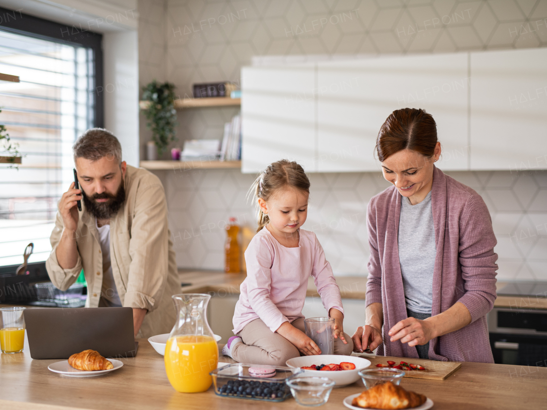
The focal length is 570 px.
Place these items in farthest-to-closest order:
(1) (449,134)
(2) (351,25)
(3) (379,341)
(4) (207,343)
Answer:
1. (2) (351,25)
2. (1) (449,134)
3. (3) (379,341)
4. (4) (207,343)

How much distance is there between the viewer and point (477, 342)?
176cm

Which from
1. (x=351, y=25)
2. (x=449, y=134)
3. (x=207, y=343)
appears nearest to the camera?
(x=207, y=343)

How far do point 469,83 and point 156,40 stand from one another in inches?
84.8

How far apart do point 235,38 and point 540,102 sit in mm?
2008

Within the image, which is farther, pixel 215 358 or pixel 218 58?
pixel 218 58

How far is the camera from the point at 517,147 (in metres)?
2.90

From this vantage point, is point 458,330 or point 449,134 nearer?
point 458,330

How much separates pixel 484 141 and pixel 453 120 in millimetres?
195

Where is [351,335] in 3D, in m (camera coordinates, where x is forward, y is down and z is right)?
(3.03, 0.70, 0.42)

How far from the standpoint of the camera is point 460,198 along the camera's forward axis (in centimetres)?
174

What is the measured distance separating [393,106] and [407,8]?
2.45 ft

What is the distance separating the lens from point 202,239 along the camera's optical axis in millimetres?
4000

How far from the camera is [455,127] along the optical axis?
9.85 ft

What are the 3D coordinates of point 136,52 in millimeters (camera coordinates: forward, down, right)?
(3734, -1003, -898)

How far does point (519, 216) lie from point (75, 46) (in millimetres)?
2917

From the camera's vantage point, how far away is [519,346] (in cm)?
274

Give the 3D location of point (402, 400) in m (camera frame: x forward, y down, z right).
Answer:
(1.14, 0.39, 0.26)

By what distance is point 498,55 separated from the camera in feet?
9.56

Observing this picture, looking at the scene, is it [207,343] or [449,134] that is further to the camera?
[449,134]

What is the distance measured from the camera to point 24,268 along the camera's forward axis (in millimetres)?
2648

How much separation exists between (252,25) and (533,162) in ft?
6.59

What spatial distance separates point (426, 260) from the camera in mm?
1796
